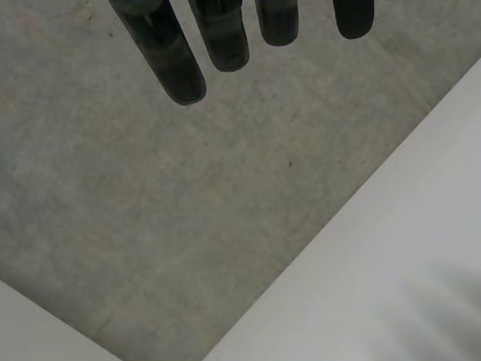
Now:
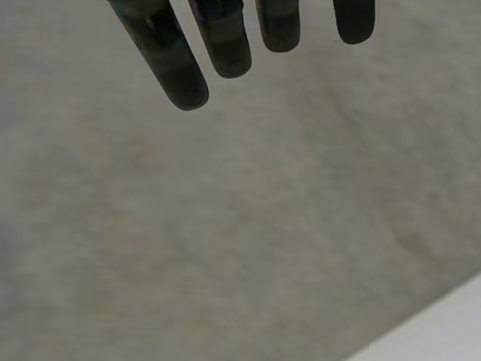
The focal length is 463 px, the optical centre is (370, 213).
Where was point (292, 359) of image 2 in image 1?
[314, 192]
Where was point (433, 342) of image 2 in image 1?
[446, 127]
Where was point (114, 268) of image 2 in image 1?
[109, 148]
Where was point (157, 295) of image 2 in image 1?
[161, 164]
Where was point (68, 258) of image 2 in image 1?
[59, 149]
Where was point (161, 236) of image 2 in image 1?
[143, 103]
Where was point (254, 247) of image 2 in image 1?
[240, 90]
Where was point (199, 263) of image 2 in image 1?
[191, 121]
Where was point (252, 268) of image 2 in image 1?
[246, 113]
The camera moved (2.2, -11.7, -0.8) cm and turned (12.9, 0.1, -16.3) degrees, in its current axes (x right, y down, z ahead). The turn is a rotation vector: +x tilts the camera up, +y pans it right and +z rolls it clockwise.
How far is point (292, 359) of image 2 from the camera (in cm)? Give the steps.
Match in image 1: (314, 192)
Lens distortion: small
Without the rotation = (314, 192) rotated by (-12.9, -0.1, 16.3) degrees = (306, 280)
Parallax in y = 280 − 359 = -79 px
Pixels from centre = 280 − 213 = 67 px
Depth = (focal length × move down − pixels from centre × move ahead) / parallax = (463 × (-11.7) − 67 × (-0.8)) / (-79) = (-5417.1 − (-53.6)) / (-79) = -5363.5 / (-79) = 67.9 cm
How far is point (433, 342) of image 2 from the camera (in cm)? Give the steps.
Match in image 1: (446, 127)
Lens distortion: small
Without the rotation = (446, 127) rotated by (-12.9, -0.1, 16.3) degrees = (451, 255)
Parallax in y = 255 − 342 = -87 px
Pixels from centre = 255 − 213 = 42 px
Depth = (focal length × move down − pixels from centre × move ahead) / parallax = (463 × (-11.7) − 42 × (-0.8)) / (-87) = (-5417.1 − (-33.6)) / (-87) = -5383.5 / (-87) = 61.9 cm
